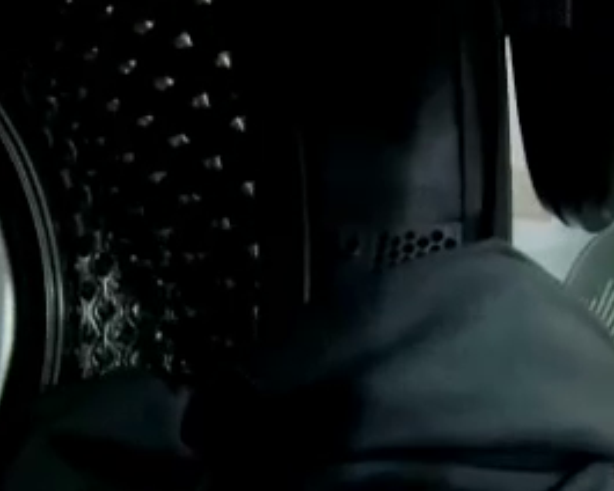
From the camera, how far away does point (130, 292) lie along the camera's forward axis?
319 mm

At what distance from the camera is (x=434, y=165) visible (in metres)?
0.152

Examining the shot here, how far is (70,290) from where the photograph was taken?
354mm

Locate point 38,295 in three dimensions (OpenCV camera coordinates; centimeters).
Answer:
(-30.1, 3.4, 34.2)

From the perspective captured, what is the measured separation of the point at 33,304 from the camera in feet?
1.094

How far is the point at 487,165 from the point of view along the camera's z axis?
0.481 ft

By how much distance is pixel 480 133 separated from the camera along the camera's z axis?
14.5 centimetres

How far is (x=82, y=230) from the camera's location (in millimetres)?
347

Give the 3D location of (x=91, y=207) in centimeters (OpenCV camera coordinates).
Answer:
(-21.4, -5.1, 33.7)

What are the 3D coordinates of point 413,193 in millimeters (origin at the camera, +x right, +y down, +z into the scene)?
(45, -23, 154)

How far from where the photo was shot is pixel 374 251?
157mm

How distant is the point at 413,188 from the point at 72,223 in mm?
354

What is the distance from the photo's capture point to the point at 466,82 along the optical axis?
14.0 centimetres
